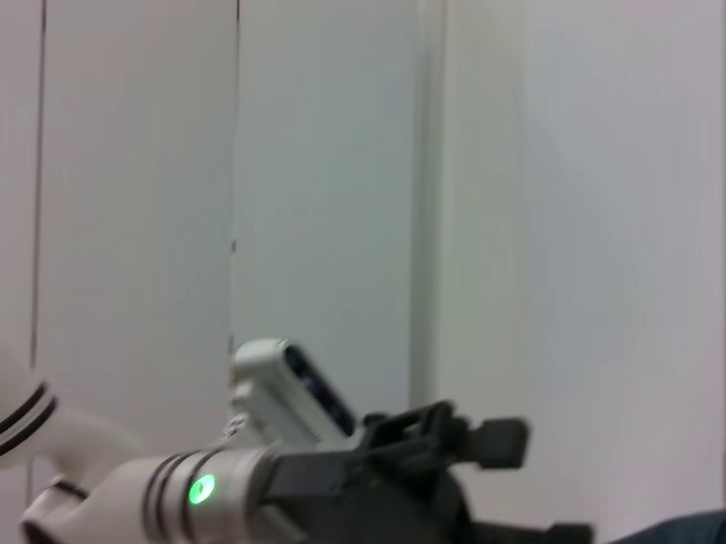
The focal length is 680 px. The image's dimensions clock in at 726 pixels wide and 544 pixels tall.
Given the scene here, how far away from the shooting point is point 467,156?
3.657 ft

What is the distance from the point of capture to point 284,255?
4.213ft

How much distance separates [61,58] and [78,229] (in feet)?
0.966

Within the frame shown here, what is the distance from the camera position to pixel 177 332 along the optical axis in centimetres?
124.9

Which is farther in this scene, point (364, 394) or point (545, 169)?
point (364, 394)

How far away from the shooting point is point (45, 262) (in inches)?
47.07

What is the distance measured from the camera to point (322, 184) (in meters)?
1.296

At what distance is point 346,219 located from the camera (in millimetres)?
1300

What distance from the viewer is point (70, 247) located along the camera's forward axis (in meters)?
1.206

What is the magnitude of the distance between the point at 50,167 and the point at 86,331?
0.290 metres

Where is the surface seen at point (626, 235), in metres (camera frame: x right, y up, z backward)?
(0.258, 0.040, -0.696)

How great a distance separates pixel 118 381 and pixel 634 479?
89.4cm

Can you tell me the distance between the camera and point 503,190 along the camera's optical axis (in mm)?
981

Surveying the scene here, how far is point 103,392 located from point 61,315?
0.501 ft

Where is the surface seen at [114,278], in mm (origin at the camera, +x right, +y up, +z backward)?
(-456, -6, -1227)

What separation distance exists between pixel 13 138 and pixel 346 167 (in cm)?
57.0

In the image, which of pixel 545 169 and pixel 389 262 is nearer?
pixel 545 169

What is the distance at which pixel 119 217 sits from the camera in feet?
4.035

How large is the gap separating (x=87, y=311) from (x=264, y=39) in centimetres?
59.0

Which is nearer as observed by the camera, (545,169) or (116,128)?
(545,169)

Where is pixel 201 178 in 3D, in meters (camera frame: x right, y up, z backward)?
(-0.310, 0.176, -1.262)
